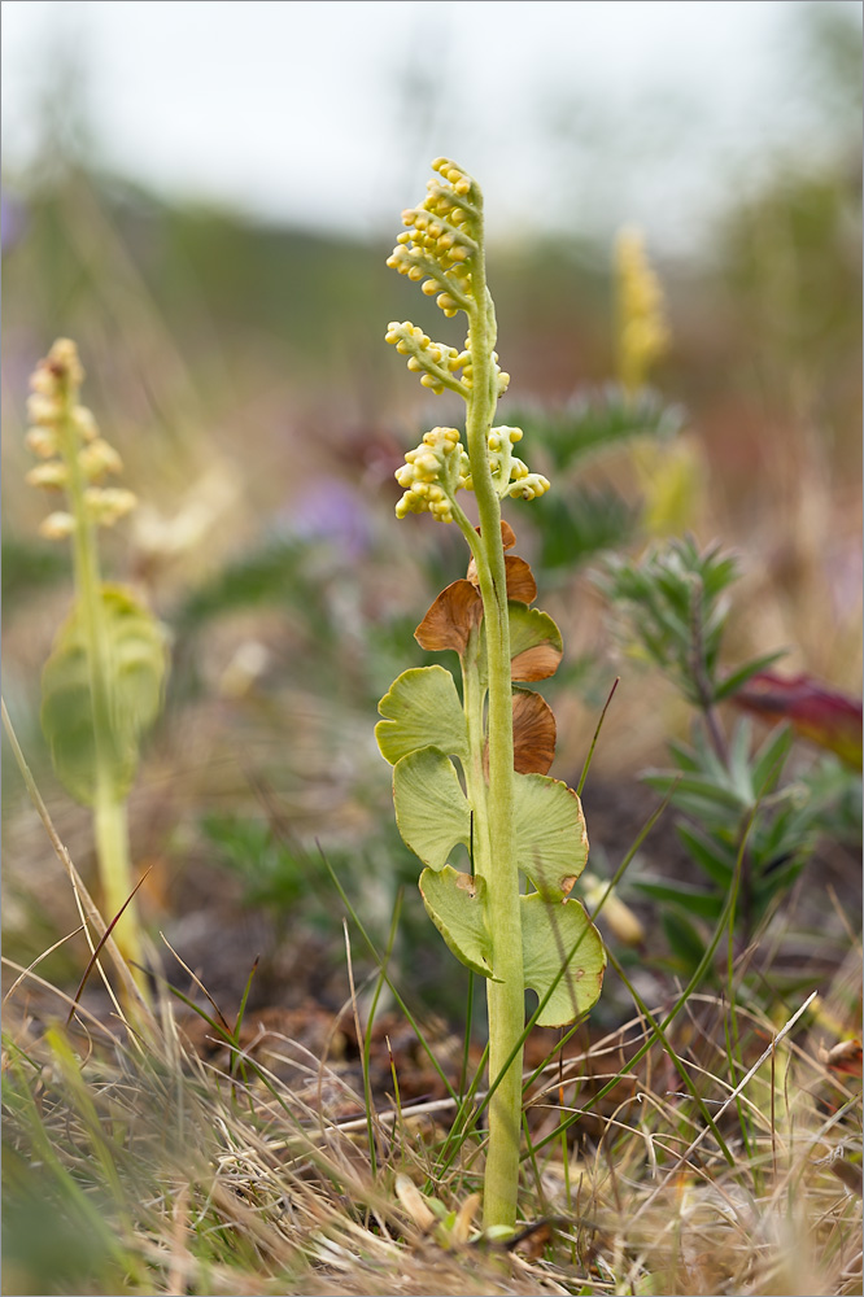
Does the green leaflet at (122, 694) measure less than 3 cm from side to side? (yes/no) yes
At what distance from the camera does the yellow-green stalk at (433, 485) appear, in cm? 13.9 cm
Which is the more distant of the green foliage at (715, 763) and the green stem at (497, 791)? the green foliage
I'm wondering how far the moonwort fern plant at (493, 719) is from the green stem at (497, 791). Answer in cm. 0.7 cm
